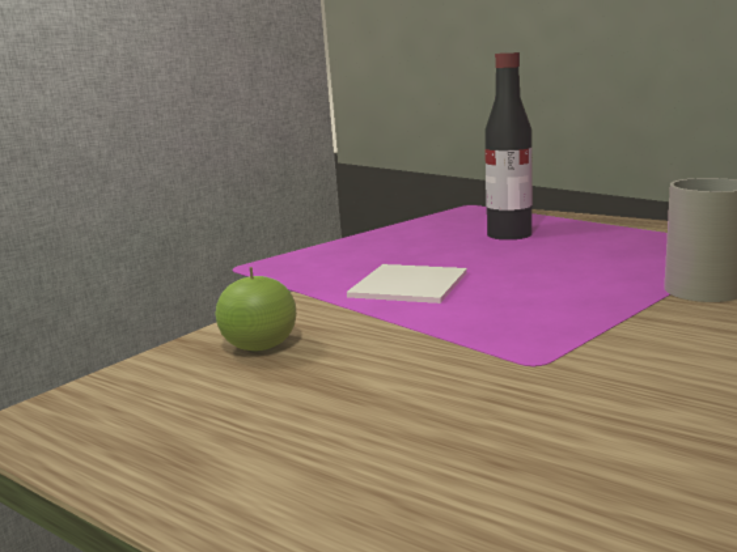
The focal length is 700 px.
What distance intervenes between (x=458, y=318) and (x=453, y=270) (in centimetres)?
13.4

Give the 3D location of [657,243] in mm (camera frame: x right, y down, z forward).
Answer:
(354, -39, 827)

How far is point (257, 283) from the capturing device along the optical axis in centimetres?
58.9

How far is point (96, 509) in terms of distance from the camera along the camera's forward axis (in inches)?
15.95

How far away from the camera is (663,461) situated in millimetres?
394

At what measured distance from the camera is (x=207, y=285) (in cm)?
111.7

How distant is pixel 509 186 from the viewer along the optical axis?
34.31 inches

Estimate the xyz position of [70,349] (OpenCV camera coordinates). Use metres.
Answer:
(-0.387, 0.097, 0.957)

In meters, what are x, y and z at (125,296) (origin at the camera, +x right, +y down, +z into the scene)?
(-0.335, 0.028, 1.009)

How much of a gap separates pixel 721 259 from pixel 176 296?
2.506ft

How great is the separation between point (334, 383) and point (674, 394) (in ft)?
0.808

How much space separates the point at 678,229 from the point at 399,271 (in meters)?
0.295

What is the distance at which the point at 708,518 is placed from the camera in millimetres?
342

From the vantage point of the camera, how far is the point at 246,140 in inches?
44.88

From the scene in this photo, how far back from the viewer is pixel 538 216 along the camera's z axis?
39.77 inches

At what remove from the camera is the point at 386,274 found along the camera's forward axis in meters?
0.768
